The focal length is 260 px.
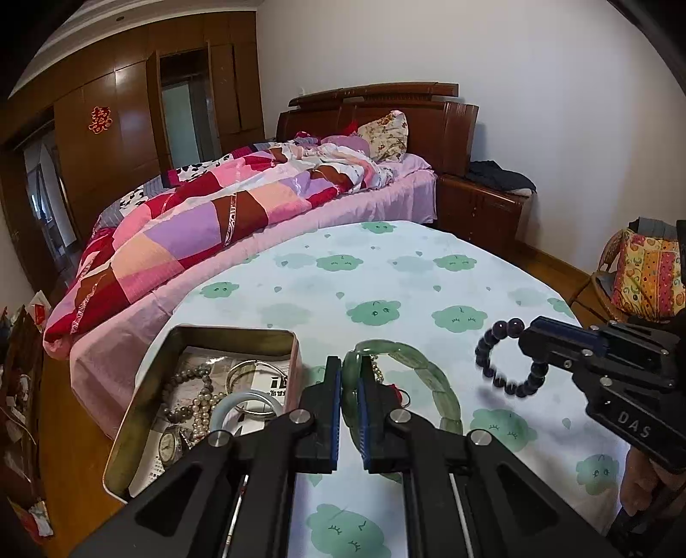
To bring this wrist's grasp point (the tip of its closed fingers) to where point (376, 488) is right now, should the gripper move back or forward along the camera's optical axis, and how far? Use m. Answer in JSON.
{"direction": "forward", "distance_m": 0.033}

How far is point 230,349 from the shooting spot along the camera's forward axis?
0.875 ft

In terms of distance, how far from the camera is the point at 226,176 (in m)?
1.00

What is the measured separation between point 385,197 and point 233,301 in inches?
38.93

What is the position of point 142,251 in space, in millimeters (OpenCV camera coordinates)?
(-619, -135, 621)

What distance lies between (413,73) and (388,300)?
1.90 meters

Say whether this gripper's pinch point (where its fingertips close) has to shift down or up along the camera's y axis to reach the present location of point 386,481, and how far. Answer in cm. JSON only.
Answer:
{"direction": "down", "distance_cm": 11.0}

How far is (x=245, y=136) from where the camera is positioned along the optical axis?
2.72 metres

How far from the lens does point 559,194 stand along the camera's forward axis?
1.10 meters

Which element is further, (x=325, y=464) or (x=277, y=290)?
(x=277, y=290)

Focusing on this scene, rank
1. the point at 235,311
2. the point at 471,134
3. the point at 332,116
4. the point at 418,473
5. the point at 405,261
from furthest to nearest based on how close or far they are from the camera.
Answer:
the point at 332,116, the point at 471,134, the point at 405,261, the point at 235,311, the point at 418,473

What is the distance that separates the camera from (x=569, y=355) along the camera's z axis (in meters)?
0.10

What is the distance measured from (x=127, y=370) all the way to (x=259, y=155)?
1172 mm

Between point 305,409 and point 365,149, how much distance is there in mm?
1597

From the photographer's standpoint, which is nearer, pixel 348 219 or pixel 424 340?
pixel 424 340

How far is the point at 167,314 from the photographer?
637 mm

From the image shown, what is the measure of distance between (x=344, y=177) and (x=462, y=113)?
0.87 meters

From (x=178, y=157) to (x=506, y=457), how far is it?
414.5cm

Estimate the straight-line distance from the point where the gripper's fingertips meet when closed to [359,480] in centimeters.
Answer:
11.7

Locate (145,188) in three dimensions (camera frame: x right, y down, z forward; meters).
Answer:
(-1.406, -0.751, 1.336)

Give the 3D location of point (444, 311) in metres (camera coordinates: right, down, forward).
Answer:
(0.122, 0.020, 0.312)

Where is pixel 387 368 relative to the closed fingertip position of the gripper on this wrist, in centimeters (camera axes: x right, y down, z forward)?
(4.3, 3.8, 12.9)

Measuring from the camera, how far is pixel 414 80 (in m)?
1.36

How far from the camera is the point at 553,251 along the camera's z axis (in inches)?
51.32

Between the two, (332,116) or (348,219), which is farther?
(332,116)

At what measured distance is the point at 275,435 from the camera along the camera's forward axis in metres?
0.07

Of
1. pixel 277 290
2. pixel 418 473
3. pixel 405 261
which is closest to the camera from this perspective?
pixel 418 473
